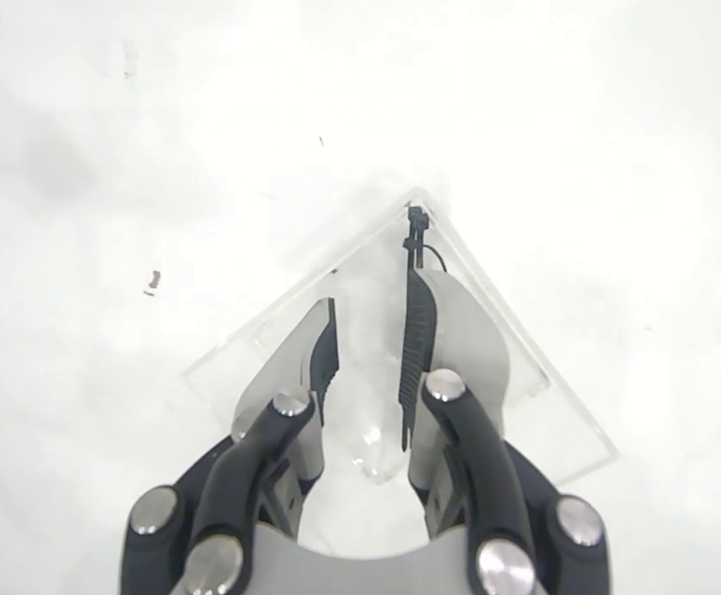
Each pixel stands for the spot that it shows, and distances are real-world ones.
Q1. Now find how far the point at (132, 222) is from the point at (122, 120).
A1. 1.5 inches

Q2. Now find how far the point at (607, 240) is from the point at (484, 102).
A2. 2.5 inches

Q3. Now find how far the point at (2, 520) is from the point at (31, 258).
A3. 5.7 inches

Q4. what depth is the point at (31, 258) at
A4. 6.5 inches

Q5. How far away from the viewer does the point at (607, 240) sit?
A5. 5.2 inches

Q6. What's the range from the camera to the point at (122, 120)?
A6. 5.8 inches

